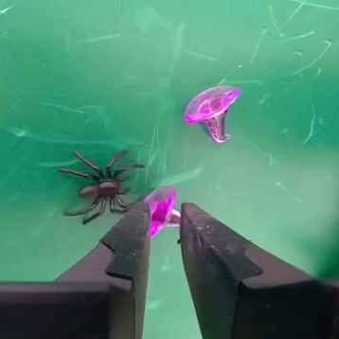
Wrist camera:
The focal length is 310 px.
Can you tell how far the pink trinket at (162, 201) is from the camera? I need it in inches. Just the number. 5.1
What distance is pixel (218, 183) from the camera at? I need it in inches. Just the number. 5.6
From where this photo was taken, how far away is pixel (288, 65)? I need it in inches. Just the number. 5.3
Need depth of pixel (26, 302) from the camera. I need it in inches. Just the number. 1.3
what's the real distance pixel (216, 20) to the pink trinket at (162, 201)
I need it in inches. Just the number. 2.9
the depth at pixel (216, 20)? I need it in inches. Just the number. 4.6
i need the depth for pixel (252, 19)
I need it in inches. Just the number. 4.8
